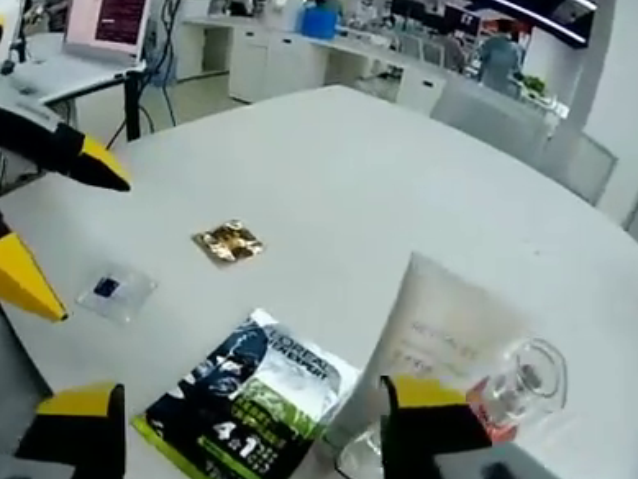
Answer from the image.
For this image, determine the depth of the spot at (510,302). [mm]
413
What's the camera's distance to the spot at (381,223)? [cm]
48.8
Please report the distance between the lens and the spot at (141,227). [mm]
374
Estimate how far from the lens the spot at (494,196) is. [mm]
678
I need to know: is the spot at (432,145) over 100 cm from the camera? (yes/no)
No
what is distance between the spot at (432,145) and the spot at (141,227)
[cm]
71.8
